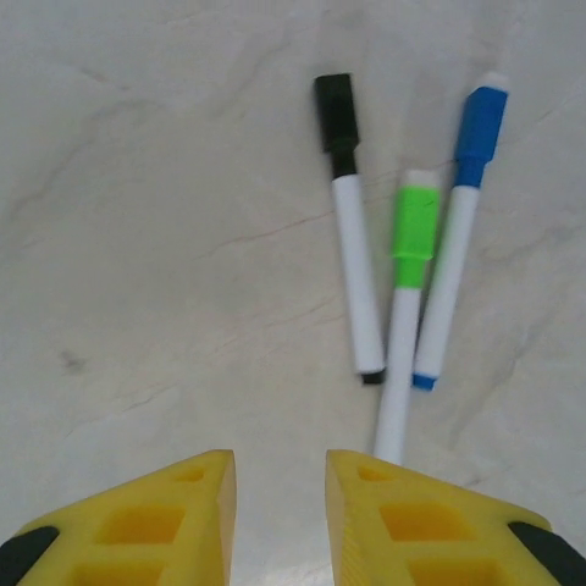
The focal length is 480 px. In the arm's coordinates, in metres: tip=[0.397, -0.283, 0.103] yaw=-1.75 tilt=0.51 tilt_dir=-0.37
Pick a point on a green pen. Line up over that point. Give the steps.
Green pen: at (418, 195)
Spot straight below the gripper: (255, 404)
Offset right in the picture ≈ 0.054 m
Offset up in the picture ≈ 0.072 m
Picture right, in the arm's axes = (cos(yaw), sin(yaw)) = (cos(-1.75), sin(-1.75)) = (-0.178, -0.984)
Picture up, in the arm's axes = (-sin(yaw), cos(yaw)) = (0.984, -0.178)
Move = offset right · picture right + offset up · picture up = 0.054 · (-0.178, -0.984) + 0.072 · (0.984, -0.178) = (0.061, -0.066) m
Target = tip + move = (0.397, -0.283) + (0.061, -0.066) = (0.458, -0.349) m
Length of the move = √(0.061² + (-0.066)²) = 0.090 m
Lined up to begin with (within 0.02 m)? 0.090 ≥ 0.02, so no
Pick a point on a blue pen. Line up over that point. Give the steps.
Blue pen: at (485, 104)
Spot straight below the gripper: (255, 404)
Offset right in the picture ≈ 0.078 m
Offset up in the picture ≈ 0.104 m
Picture right, in the arm's axes = (cos(yaw), sin(yaw)) = (cos(-1.75), sin(-1.75)) = (-0.178, -0.984)
Picture up, in the arm's axes = (-sin(yaw), cos(yaw)) = (0.984, -0.178)
Move = offset right · picture right + offset up · picture up = 0.078 · (-0.178, -0.984) + 0.104 · (0.984, -0.178) = (0.088, -0.095) m
Target = tip + move = (0.397, -0.283) + (0.088, -0.095) = (0.485, -0.378) m
Length of the move = √(0.088² + (-0.095)²) = 0.129 m
Lined up to begin with (within 0.02 m)? 0.129 ≥ 0.02, so no
